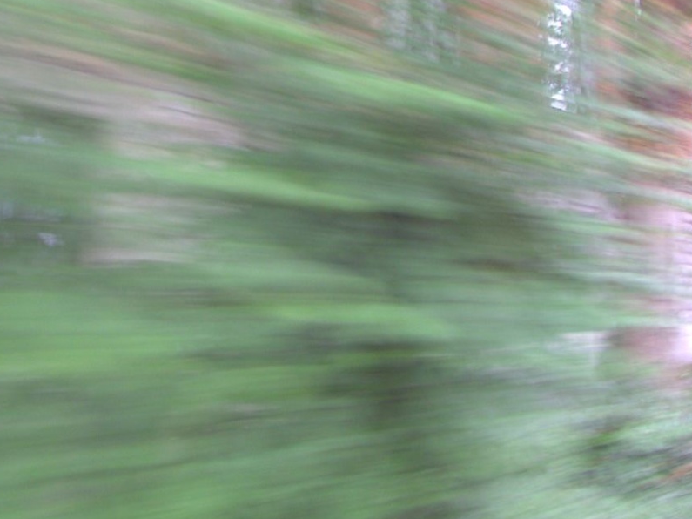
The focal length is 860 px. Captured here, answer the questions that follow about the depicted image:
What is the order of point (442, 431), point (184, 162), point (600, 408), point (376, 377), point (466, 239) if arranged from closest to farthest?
point (184, 162) → point (376, 377) → point (466, 239) → point (442, 431) → point (600, 408)

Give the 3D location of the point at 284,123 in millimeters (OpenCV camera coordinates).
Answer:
(-159, -331, 2200)

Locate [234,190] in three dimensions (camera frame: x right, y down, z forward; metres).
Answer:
(-0.37, -0.22, 2.87)

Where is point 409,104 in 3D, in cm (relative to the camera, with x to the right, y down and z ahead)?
(20, -47, 284)

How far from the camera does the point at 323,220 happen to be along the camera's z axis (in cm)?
283

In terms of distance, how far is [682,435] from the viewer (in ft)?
21.3

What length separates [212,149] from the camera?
7.73 feet

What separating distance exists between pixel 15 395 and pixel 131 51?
748 mm

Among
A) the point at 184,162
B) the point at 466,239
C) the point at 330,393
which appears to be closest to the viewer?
the point at 184,162

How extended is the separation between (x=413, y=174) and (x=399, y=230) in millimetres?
231

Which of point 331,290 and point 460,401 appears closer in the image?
point 331,290

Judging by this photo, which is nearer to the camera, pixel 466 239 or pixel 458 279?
pixel 458 279

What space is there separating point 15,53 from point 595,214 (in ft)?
7.55

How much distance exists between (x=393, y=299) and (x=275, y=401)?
28.0 inches

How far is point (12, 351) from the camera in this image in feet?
5.99

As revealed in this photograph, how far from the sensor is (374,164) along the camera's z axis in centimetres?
308

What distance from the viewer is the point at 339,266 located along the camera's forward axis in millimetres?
2880

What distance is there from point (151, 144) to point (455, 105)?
1052mm

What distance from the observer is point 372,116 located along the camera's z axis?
2818 mm

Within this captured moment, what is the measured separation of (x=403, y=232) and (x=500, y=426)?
7.31 meters

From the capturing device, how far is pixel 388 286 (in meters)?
2.83

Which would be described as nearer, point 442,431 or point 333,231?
point 333,231

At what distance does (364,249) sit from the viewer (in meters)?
3.02
